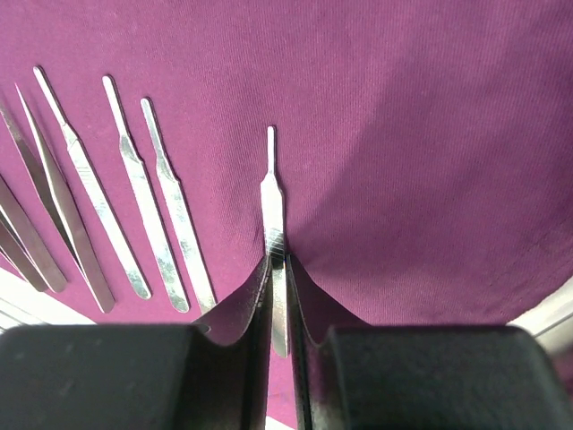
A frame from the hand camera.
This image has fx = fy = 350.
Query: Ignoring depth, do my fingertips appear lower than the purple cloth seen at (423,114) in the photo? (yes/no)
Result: Yes
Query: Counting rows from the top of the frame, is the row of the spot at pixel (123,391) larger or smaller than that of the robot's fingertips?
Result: Larger
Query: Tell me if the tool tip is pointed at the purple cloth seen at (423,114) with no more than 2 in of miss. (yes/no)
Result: No
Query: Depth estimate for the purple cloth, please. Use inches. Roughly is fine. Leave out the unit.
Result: 4
